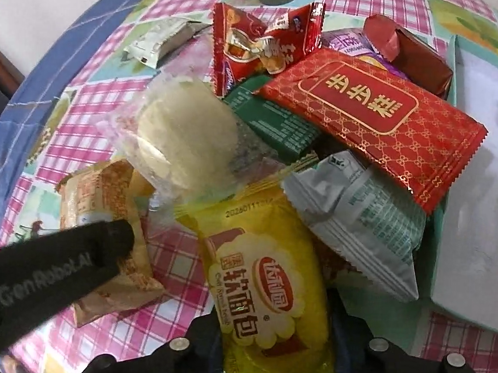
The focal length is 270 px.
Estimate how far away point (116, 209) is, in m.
0.128
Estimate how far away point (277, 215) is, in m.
0.101
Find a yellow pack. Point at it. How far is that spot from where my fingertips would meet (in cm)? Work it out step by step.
Where the fingertips would meet: at (277, 297), depth ~ 12.9 cm
Yellow pack: at (262, 267), depth ~ 9.4 cm
Forward = object depth - fingertip depth = 9.4 - 12.9 = -3.5 cm
Right of the fingertips ~ -0.6 cm
Down from the fingertips ~ -2.1 cm
Distance = sqrt(forward**2 + right**2 + down**2) = sqrt((-3.5)**2 + (-0.6)**2 + (-2.1)**2) = 4.1 cm
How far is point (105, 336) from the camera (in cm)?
13.4
